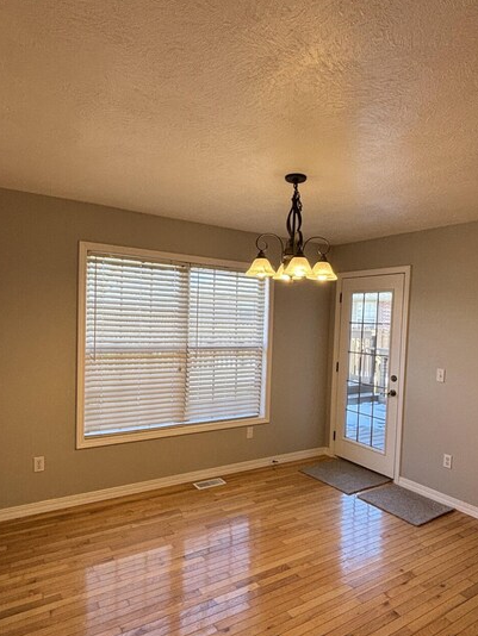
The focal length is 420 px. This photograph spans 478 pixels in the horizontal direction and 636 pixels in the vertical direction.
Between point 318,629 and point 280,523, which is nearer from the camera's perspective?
point 318,629

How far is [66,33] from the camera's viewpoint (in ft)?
4.84

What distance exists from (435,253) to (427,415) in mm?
1509

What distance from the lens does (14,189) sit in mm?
3277

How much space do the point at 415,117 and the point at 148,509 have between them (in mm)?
3313

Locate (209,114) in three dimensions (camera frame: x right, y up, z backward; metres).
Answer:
(-0.13, 0.92, -1.97)

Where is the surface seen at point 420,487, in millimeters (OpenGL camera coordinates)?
(1723, -1618, -3798)

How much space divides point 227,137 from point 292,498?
3.01 m

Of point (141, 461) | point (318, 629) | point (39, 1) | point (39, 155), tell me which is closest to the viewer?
point (39, 1)

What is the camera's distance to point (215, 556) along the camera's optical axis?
9.00 ft

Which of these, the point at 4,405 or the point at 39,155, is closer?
the point at 39,155

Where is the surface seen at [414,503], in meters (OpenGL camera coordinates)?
(1.57, -1.66, -3.57)

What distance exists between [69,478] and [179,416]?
108 cm

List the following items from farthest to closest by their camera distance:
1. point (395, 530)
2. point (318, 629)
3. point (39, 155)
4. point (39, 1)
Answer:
point (395, 530)
point (39, 155)
point (318, 629)
point (39, 1)

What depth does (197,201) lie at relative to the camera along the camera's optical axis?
3391 millimetres

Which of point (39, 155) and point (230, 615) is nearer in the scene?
point (230, 615)

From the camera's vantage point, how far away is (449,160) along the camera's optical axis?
7.66 feet

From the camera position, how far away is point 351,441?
4.63 metres

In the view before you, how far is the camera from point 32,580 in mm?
2477

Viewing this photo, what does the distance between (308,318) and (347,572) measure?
275 centimetres

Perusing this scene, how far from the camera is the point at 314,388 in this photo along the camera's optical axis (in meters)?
4.87

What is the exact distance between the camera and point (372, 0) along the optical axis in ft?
4.04

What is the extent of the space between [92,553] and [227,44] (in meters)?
2.99
